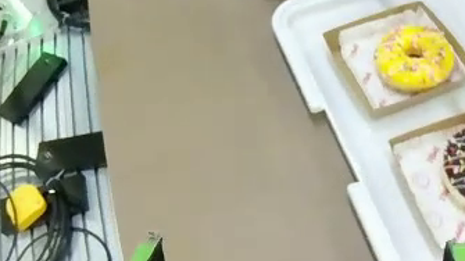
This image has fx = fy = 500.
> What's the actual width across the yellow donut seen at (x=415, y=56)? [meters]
0.094 meters.
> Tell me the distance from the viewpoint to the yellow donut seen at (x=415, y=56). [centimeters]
60.3 centimeters.
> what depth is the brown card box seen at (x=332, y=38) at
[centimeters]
60.7 centimeters.
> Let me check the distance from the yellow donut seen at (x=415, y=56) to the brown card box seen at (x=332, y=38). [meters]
0.105 meters.
